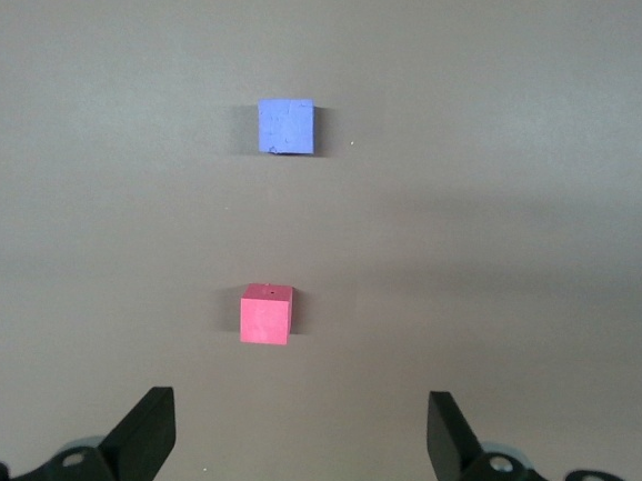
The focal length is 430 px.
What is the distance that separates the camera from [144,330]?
0.606 meters

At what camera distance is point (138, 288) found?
594 mm

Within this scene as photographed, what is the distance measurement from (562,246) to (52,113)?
686 millimetres

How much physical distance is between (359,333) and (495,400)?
0.755 feet

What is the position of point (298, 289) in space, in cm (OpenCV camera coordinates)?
(-3.1, 6.7, 59.1)

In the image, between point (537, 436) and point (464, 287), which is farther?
point (537, 436)

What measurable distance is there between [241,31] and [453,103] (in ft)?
0.902

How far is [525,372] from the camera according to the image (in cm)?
61.1

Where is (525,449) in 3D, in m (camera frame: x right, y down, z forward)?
(0.312, 0.318, 0.636)

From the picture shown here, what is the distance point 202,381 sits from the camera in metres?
0.621

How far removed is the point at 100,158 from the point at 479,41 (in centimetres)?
49.7

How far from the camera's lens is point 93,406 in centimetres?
63.1

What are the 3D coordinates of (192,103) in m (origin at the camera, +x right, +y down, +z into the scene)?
(-0.160, -0.171, 0.544)

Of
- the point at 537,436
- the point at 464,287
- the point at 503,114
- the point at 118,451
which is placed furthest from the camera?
the point at 537,436

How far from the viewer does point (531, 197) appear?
56.2 centimetres

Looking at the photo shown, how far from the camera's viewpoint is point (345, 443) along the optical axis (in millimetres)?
638

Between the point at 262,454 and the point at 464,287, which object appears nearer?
the point at 464,287

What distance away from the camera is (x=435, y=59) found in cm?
53.0

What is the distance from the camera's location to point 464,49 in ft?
1.729

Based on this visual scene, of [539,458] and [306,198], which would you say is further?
[539,458]

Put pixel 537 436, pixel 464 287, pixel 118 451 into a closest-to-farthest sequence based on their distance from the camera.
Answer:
pixel 118 451 < pixel 464 287 < pixel 537 436

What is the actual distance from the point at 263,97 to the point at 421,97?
0.197 metres

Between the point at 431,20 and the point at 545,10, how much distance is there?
0.138 m
